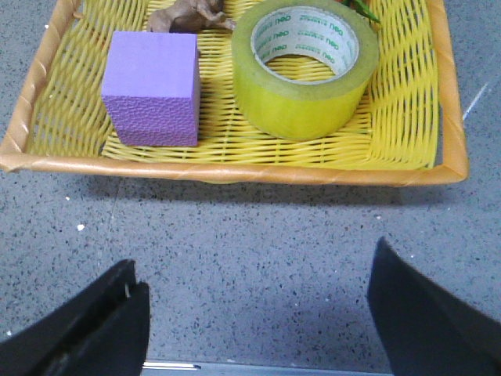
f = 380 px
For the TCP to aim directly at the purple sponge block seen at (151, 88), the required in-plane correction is 68 mm to the left and 37 mm up.
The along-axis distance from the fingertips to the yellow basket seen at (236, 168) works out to 123 mm.
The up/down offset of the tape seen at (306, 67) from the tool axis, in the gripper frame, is 42 mm up.
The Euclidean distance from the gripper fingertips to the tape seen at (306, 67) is 274 mm.
